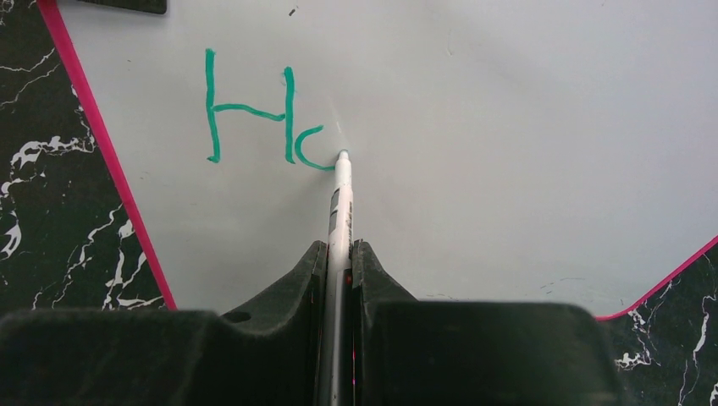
Q: distance camera the point at (526, 234)
Round it. Spell it out.
A: Twenty-five centimetres
Q: What distance separates the board at (507, 127) from the white pen at (341, 211)? Round it. Spell it out.
A: Ten centimetres
Q: Which sits further from the lens, the white pen at (341, 211) or the board at (507, 127)?
A: The board
Q: The point at (97, 293) is less than 42 centimetres from camera, true?
A: Yes
Q: Can you estimate how far the point at (203, 100) is from the point at (87, 137)? Round it. Spell it out.
A: Twenty-four centimetres
Q: Pick the farther one: the point at (87, 137) or the point at (316, 100).
A: The point at (87, 137)
Q: What's the range from the camera to the point at (671, 370)? Round it. Spell it out.
A: Forty centimetres
Q: Say the depth of the point at (203, 100). Round it. Spell it out.
A: Sixteen centimetres
